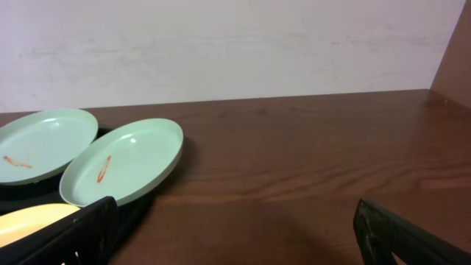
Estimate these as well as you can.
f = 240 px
- the yellow plate at (20,223) from gripper fingertips (centimeters): 32.6
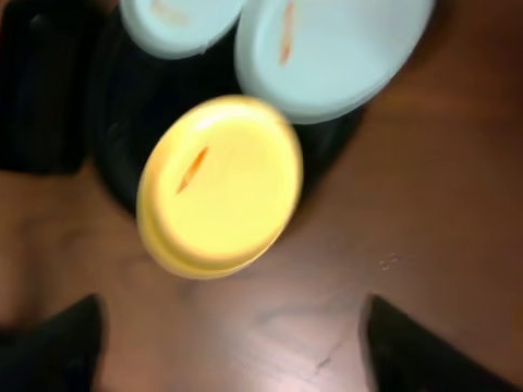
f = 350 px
- the yellow plate at (222,178) from gripper fingertips (centimeters): 29.6
